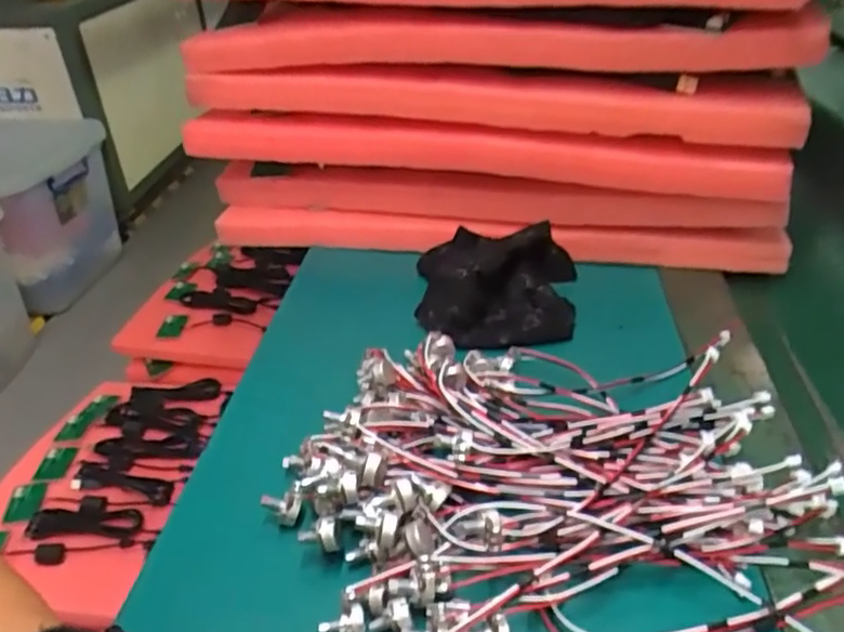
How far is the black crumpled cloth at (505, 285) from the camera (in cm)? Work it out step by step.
Edges: (417, 272), (576, 272)
Real size: about 12.2 cm
Size in the image = 576 - 417 = 159 px
Focal length: about 680 px
Depth = focal length * real size / size in the image = 680 * 12.2 / 159 = 52.2 cm
